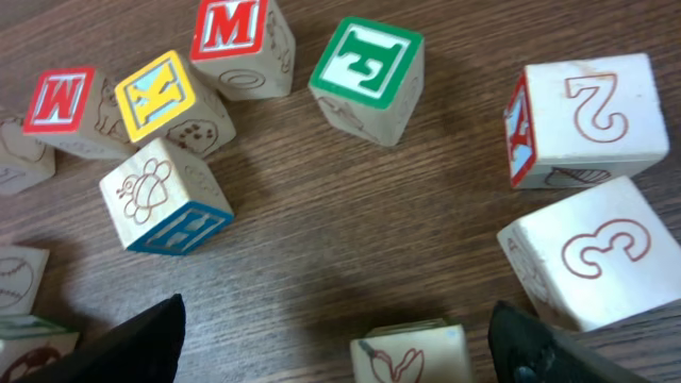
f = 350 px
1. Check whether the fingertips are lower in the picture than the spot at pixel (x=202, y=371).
No.
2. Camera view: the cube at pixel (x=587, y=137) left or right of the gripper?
Right, as far as I can tell.
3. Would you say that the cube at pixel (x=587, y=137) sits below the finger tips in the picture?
No.
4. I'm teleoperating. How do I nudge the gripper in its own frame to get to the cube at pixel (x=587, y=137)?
Shift 6.9 cm right, 4.5 cm up and 2.0 cm forward.
